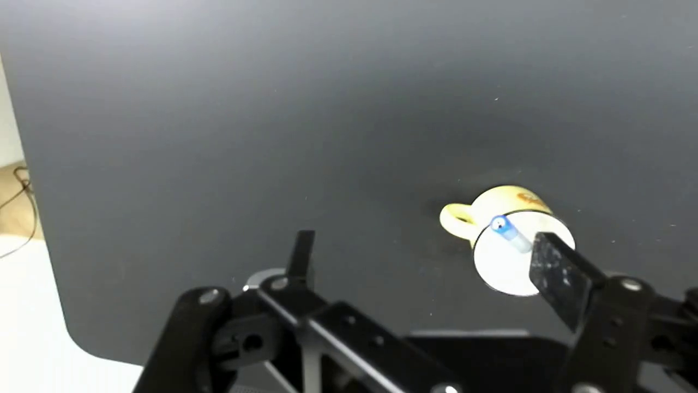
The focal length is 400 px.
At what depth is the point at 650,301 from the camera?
110 mm

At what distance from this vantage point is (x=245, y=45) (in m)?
0.432

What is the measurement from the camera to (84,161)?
1.683ft

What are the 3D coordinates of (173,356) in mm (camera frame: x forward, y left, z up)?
(87, 39, -34)

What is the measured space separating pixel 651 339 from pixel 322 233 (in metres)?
0.410

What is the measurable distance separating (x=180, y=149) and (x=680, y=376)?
49.5cm

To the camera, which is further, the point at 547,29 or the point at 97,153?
the point at 97,153

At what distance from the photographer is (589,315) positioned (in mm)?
95

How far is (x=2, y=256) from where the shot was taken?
108.2cm

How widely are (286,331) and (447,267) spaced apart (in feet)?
1.369

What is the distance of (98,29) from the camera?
447 millimetres

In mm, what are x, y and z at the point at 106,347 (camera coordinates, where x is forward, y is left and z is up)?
(640, 391, -239)

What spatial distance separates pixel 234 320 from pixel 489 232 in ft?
1.046

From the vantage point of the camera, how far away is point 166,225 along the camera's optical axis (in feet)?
1.751

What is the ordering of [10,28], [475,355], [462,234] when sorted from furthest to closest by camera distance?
[10,28] > [462,234] > [475,355]

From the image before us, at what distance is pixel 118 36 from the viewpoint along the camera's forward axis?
0.447 m

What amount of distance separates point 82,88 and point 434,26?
0.411m

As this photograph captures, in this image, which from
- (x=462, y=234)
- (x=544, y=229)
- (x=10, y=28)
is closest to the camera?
(x=544, y=229)

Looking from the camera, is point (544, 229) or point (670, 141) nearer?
point (544, 229)

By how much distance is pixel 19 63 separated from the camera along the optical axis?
1.555 feet

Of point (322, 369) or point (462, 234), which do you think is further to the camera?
point (462, 234)

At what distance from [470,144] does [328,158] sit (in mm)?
162

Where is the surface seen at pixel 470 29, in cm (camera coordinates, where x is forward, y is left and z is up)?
(39.9, -11.8, 16.8)
